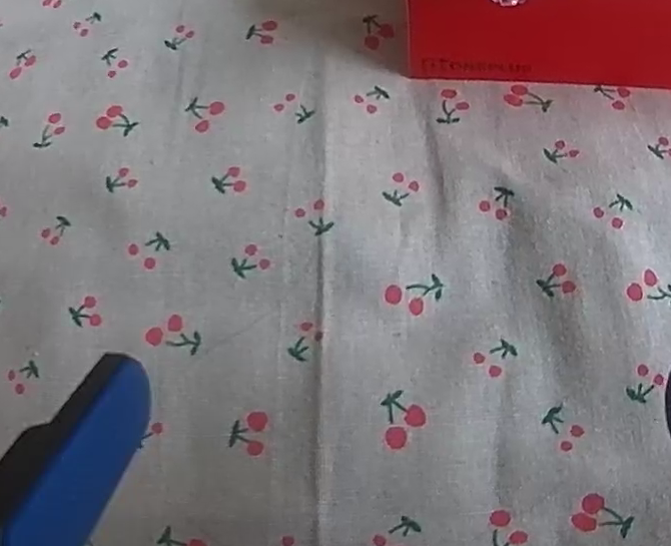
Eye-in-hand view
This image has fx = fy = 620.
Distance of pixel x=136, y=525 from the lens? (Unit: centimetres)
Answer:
17.2cm
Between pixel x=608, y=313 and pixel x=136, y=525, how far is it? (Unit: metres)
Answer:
0.161m
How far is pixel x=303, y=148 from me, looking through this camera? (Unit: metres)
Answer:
0.211m
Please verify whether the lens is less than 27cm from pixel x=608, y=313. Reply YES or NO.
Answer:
YES
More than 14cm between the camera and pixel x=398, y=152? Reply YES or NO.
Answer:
YES
